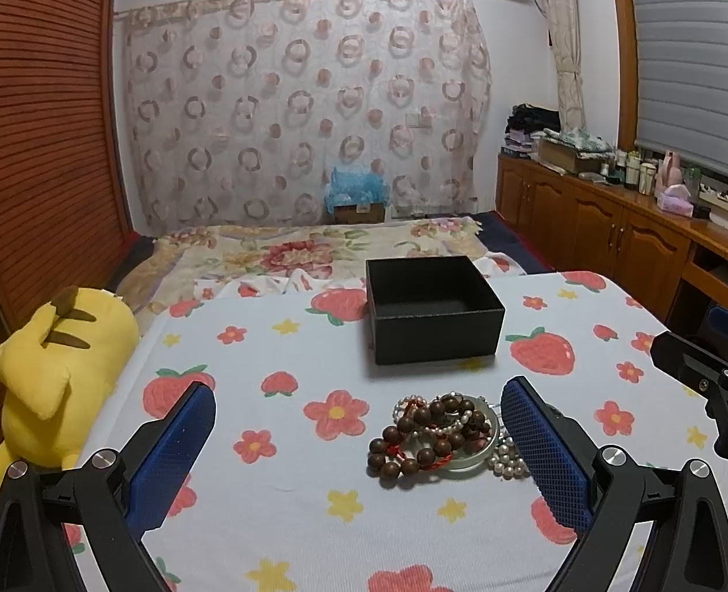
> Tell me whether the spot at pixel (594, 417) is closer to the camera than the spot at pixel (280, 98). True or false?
True.
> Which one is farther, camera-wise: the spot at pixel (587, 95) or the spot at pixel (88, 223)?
The spot at pixel (587, 95).
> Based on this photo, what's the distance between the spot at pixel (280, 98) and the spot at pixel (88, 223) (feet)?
4.6 feet.
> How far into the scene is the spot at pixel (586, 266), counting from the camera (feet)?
4.9 feet.
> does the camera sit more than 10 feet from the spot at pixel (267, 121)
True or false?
False.
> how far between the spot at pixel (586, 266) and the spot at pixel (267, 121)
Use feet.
6.3 feet.
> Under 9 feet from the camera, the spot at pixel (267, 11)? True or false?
True.
